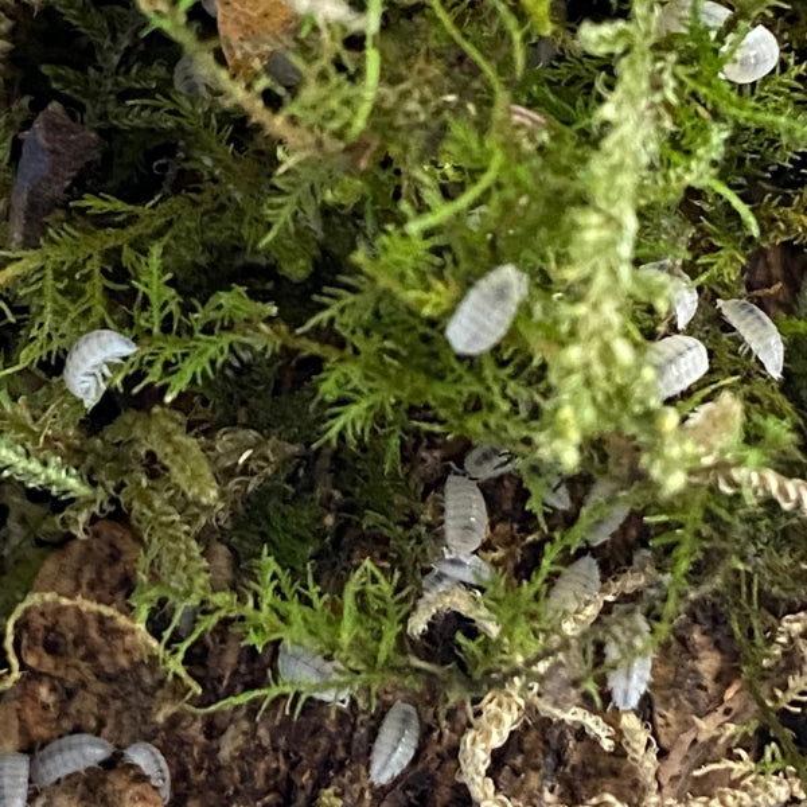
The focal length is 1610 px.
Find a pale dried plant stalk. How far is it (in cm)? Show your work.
Location: (608, 596)
Edge pixels: (561, 631), (651, 566)
Apparent span = sqrt((651 - 561)^2 + (631 - 566)^2) = 111 px
Actual span ≈ 1.1 cm
Depth = focal length * actual span / apparent span = 1610 * 1.1 / 111 = 16.0 cm
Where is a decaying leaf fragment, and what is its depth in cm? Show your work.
Location: (47, 171)
Edge pixels: (14, 248), (69, 119)
Apparent span = sqrt((69 - 14)^2 + (248 - 119)^2) = 140 px
Actual span ≈ 1.3 cm
Depth = focal length * actual span / apparent span = 1610 * 1.3 / 140 = 14.9 cm
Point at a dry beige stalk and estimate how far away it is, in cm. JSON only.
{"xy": [642, 753], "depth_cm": 16.0}
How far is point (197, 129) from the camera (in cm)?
15.1
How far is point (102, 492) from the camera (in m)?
0.155
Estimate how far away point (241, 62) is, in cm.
14.0
